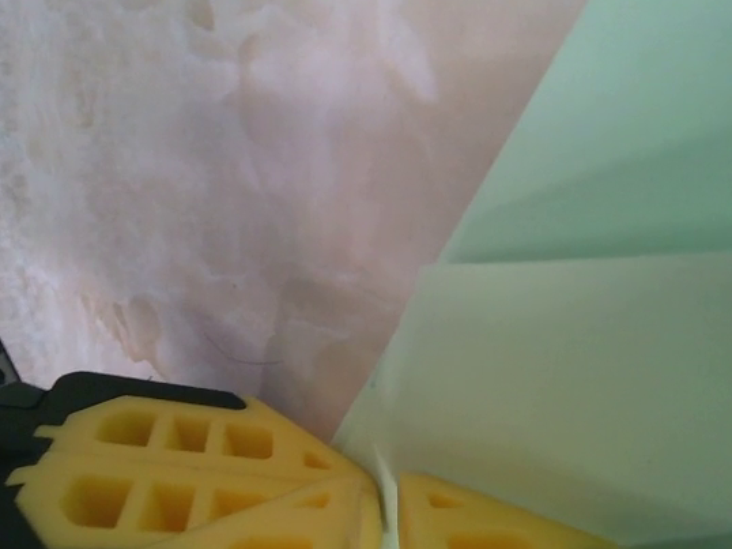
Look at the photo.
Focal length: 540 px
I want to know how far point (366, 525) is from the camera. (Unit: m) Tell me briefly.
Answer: Point (366, 525) sits 0.099 m from the camera.
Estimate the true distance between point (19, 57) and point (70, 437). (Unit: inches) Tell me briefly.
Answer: Between point (19, 57) and point (70, 437), the distance is 8.0 in.
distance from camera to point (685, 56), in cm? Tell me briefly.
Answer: In camera coordinates, point (685, 56) has a depth of 6.3 cm.
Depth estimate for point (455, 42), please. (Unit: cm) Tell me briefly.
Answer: In this image, the depth of point (455, 42) is roughly 8.5 cm.
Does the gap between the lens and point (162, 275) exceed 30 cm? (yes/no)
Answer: no
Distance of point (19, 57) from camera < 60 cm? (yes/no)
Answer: yes
